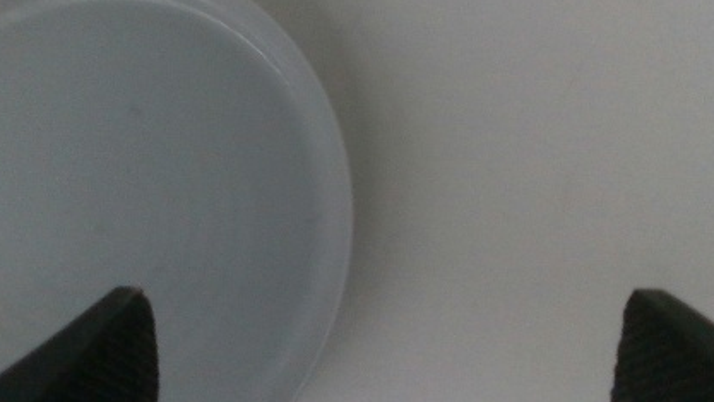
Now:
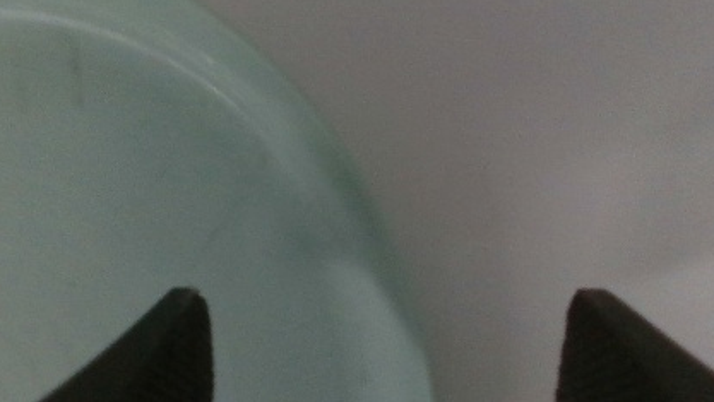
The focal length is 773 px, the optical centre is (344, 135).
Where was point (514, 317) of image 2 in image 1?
out of view
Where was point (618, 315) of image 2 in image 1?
on the gripper
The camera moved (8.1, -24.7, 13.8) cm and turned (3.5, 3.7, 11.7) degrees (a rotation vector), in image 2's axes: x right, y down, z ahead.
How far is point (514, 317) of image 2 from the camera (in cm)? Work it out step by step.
Match in image 1: out of view, so can't triangulate
Estimated depth: about 15.8 cm
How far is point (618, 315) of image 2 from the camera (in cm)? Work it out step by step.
Match in image 1: it moves with the camera, so can't triangulate
Estimated depth: about 10.4 cm
